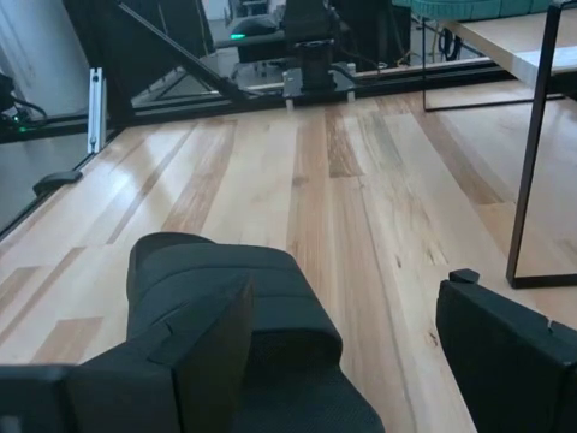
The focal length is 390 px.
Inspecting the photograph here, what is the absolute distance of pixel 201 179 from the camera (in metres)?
0.500

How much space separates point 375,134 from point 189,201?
26.9 centimetres

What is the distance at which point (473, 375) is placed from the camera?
82 millimetres

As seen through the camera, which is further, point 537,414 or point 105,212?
point 105,212

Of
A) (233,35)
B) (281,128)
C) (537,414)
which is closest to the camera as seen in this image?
(537,414)

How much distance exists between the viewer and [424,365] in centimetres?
23.2

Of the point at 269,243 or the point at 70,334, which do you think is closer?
the point at 70,334

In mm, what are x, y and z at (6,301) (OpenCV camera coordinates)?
(-245, 74, 347)

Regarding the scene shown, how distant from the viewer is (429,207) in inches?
14.68

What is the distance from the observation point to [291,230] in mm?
374

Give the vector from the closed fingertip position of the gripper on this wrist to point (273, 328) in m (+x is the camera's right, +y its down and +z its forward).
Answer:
(-0.022, 0.030, 0.061)

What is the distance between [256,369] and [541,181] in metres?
0.358

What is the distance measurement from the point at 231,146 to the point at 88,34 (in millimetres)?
311

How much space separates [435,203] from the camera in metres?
0.376

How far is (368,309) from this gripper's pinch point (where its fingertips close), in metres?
0.179

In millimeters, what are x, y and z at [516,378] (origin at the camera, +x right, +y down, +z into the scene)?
(41, 29, 68)

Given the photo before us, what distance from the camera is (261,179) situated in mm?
472

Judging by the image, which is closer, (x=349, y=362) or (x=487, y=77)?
(x=349, y=362)

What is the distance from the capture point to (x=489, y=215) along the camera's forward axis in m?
0.348

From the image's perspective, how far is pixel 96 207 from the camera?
0.476 metres

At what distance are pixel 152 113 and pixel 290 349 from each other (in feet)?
2.134

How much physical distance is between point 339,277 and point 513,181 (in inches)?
8.83

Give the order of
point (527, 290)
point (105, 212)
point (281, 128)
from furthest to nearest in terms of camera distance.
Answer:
point (281, 128) > point (105, 212) > point (527, 290)

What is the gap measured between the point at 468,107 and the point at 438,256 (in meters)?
0.365

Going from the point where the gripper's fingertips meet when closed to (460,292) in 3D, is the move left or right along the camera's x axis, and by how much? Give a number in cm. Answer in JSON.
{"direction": "right", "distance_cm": 2.4}

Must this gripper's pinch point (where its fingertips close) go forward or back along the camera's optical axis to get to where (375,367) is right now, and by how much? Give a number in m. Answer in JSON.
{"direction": "forward", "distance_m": 0.127}

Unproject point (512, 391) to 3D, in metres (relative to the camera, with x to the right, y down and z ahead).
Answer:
(0.041, 0.032, 0.069)
